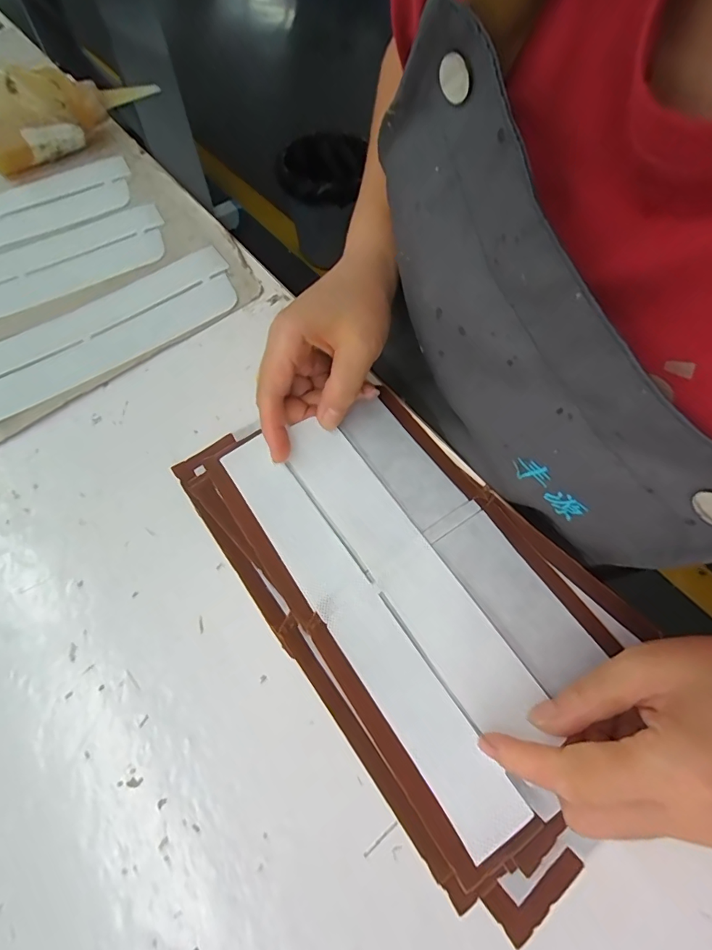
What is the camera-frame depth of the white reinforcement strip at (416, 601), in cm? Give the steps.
Opposite edges: (300, 425), (539, 739)
Physical span across the line of sight ≈ 20.6 cm
Span in the image = √((539 − 300)² + (739 − 425)²) = 395 px
Focal length ≈ 460 px
Distance = focal length × physical span / span in the image = 460 × 20.6 / 395 = 24.0 cm
